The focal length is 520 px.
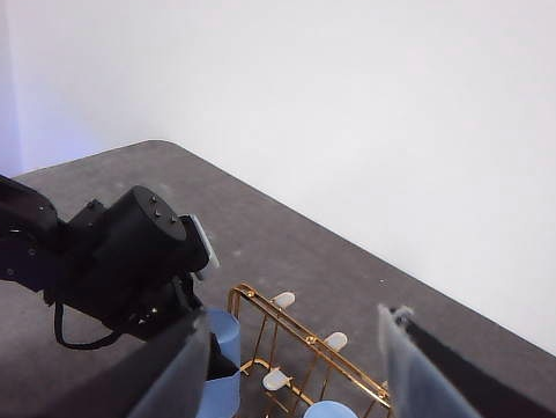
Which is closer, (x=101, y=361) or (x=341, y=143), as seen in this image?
(x=101, y=361)

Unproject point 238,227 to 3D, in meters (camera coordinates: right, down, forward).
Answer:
(-0.073, 0.035, 0.974)

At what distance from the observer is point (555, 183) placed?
73.8 centimetres

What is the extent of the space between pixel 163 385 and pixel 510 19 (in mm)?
763

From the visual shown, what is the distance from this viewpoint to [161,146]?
3.906 feet

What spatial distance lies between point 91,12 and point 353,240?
774 millimetres

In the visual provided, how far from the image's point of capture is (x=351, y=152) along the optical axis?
3.059 ft

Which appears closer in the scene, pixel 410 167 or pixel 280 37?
pixel 410 167

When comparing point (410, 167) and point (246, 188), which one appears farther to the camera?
point (246, 188)

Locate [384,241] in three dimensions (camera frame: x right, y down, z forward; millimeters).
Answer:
(197, 60, 954)

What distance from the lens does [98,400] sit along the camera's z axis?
0.084m

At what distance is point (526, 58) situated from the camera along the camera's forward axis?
0.713 metres

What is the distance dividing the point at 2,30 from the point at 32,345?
0.989m

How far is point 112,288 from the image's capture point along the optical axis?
16.02 inches

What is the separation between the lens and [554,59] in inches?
27.25

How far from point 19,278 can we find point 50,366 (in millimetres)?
317

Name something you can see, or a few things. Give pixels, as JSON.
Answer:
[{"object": "rack", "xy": [308, 367]}]

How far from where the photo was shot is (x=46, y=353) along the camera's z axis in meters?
0.674
